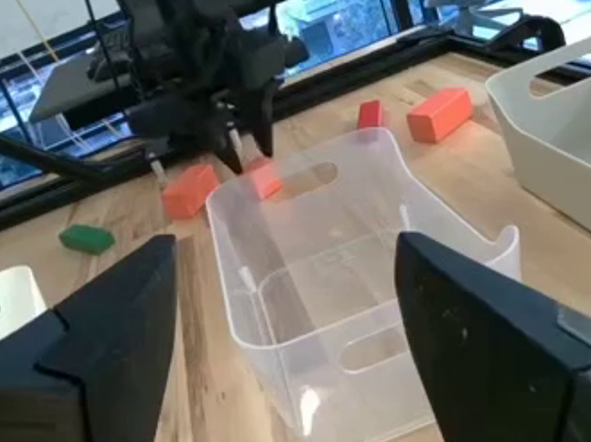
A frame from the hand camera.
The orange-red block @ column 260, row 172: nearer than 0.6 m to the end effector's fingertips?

Yes

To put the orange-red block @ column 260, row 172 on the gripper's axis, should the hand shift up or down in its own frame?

Down

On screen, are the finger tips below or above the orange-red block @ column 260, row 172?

Below

